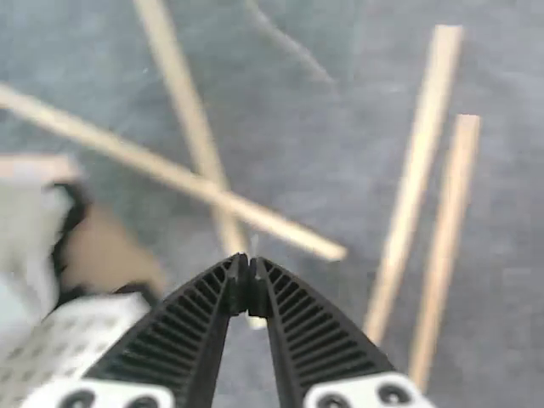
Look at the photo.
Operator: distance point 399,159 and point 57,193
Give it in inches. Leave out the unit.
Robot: 5.5
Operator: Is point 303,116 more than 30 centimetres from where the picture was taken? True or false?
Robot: false
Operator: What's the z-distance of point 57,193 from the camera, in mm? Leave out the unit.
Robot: 160
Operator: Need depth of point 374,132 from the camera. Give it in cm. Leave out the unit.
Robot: 15.2
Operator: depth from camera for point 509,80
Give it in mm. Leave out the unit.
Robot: 147
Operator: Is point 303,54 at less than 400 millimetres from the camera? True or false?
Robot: true
